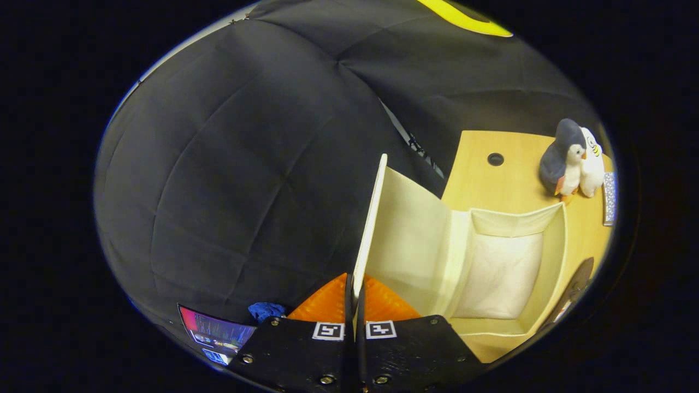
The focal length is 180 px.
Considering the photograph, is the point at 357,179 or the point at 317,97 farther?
the point at 357,179

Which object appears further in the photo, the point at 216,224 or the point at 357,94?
the point at 357,94

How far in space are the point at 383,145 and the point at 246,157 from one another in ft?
1.854

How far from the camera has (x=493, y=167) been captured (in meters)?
0.423

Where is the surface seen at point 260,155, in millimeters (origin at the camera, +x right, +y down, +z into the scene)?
(-307, -182, 513)

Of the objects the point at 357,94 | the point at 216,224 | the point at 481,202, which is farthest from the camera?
the point at 357,94

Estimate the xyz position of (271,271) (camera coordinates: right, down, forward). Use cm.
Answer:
(-33.0, 30.8, 61.5)

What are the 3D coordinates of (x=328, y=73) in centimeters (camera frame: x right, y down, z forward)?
(-10.4, -60.0, 52.9)

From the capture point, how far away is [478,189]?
0.436 m

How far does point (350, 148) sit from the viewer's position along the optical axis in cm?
68.2

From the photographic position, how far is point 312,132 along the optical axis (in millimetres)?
585

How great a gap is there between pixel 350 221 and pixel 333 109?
534 mm

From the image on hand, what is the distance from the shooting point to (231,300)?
52.9cm

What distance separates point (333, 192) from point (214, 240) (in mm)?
505

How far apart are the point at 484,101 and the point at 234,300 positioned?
133.7 centimetres

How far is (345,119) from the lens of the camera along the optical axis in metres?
0.633

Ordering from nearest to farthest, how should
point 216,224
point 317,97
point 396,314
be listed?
point 396,314
point 216,224
point 317,97

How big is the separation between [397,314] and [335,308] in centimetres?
3.6

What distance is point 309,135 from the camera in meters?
0.584

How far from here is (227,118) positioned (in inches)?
16.14

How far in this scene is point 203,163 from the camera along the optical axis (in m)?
0.406

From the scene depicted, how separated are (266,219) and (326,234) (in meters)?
0.257

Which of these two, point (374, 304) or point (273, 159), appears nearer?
point (374, 304)
